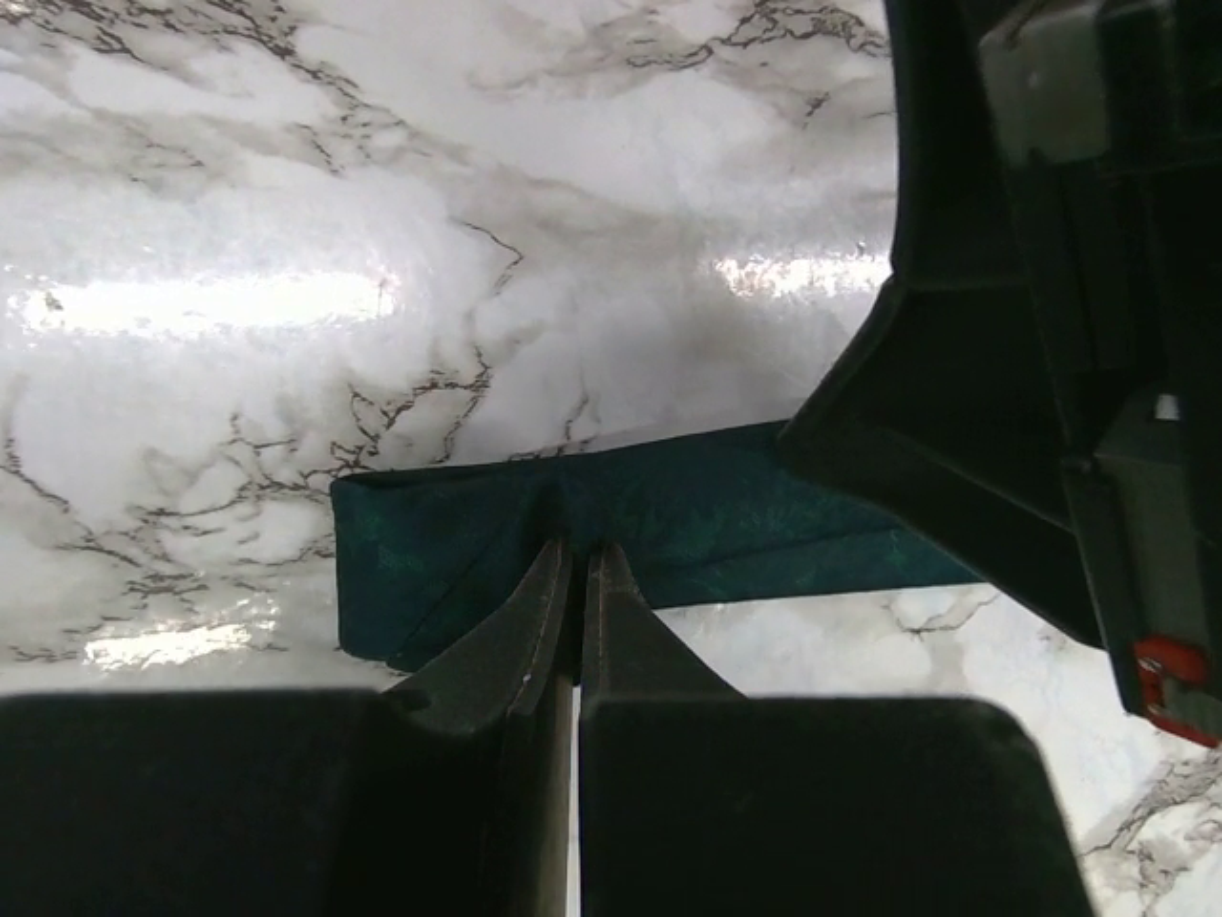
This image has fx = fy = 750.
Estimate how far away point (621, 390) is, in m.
0.179
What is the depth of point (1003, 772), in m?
0.031
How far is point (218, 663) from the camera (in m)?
0.162
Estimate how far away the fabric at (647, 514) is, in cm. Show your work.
Physical size ≈ 4.1 cm
Edges: (639, 445), (659, 608)
Size in the image = √((659 − 639)² + (608 − 445)²) = 164 px
Depth = focal length × physical size ÷ size in the image = 750 × 4.1 ÷ 164 = 18.7 cm
